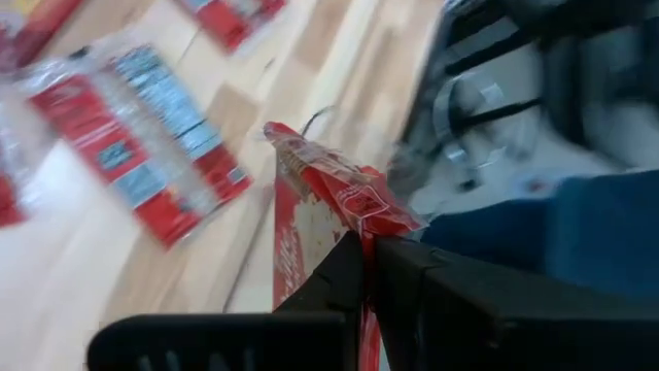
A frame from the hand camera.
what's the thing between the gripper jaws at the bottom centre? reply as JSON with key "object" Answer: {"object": "red plastic packet"}
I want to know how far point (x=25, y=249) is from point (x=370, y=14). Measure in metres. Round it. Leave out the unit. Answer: 0.47
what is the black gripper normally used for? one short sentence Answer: It's used for grasping and moving objects.
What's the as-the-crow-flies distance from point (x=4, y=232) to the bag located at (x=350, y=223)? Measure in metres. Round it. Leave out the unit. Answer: 0.29
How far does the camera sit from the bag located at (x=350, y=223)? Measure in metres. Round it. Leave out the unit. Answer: 0.11
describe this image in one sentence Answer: A dark gripper holds a red plastic packet over a light wooden surface with more red packets on it, while the right side is a blur of dark and blue shapes.
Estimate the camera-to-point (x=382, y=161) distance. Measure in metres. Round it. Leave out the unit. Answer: 0.47
